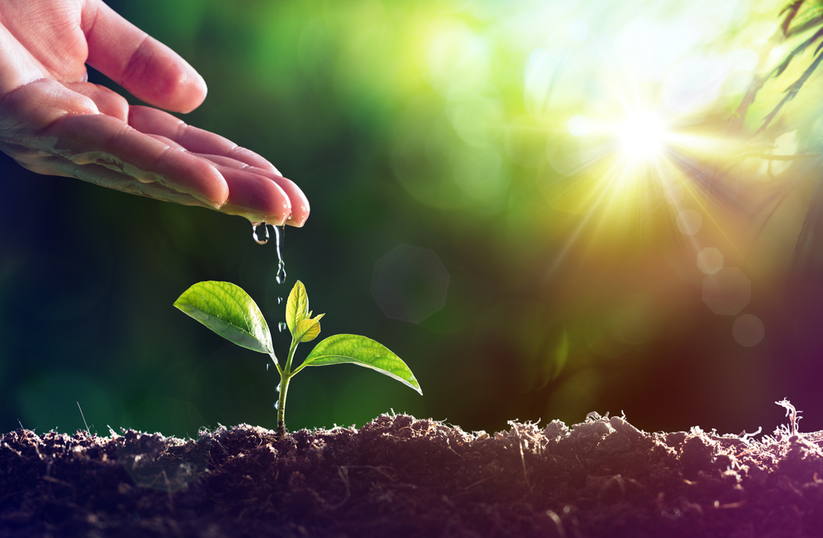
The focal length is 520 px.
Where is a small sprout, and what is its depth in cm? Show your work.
Position in the image: (300, 325)
Endpoints: (179, 298), (419, 384)
Apparent size = sqrt((419 - 179)**2 + (384 - 298)**2) = 255 px
True size ~ 10.0 cm
Depth = focal length * true size / apparent size = 520 * 10.0 / 255 = 20.4 cm
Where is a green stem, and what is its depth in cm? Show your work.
Position in the image: (285, 389)
Endpoints: (278, 434), (293, 338)
Apparent size = sqrt((293 - 278)**2 + (434 - 338)**2) = 97 px
True size ~ 4.0 cm
Depth = focal length * true size / apparent size = 520 * 4.0 / 97 = 21.4 cm
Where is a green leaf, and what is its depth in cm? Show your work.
Position in the image: (361, 357)
Endpoints: (314, 346), (413, 373)
Apparent size = sqrt((413 - 314)**2 + (373 - 346)**2) = 103 px
True size ~ 3.9 cm
Depth = focal length * true size / apparent size = 520 * 3.9 / 103 = 19.7 cm
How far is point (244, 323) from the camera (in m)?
0.204
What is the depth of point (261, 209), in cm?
23.5
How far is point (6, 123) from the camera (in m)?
0.247
